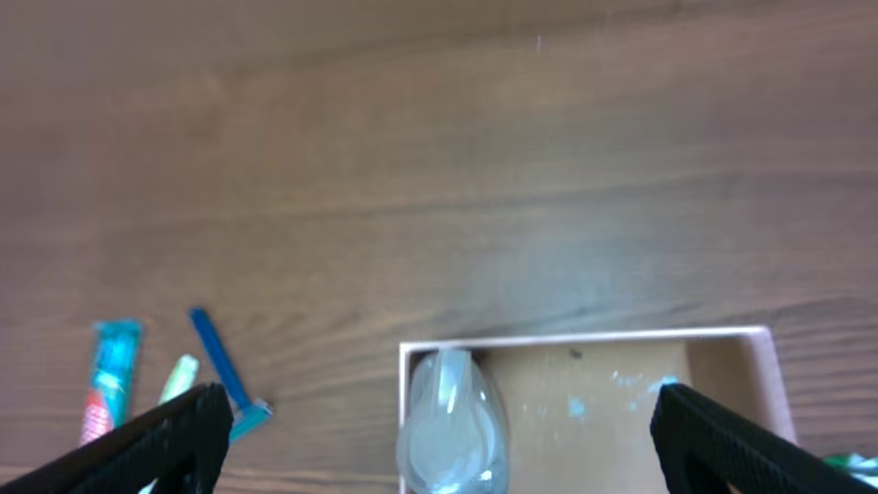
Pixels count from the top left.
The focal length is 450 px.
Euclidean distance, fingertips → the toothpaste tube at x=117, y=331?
It's 40.4 cm.

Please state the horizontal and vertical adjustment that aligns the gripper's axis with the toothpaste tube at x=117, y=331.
Move the gripper 28.0 cm to the left and 15.7 cm down.

